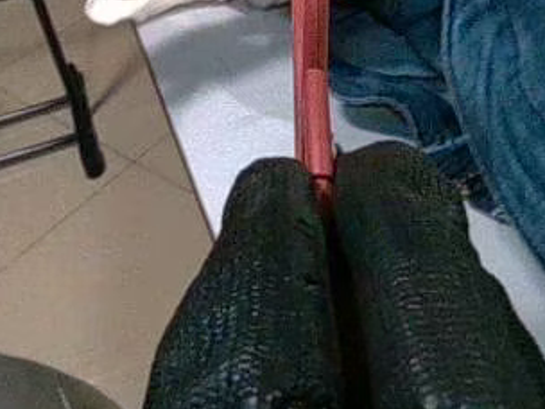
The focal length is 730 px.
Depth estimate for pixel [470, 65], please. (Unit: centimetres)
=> 31.0 cm
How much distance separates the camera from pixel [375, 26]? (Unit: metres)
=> 0.383 m
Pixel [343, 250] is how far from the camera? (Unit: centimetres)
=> 8.0 cm
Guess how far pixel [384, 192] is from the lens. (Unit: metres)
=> 0.081 m
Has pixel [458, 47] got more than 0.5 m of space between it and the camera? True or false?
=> False
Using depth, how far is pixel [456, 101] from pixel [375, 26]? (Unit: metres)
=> 0.092 m
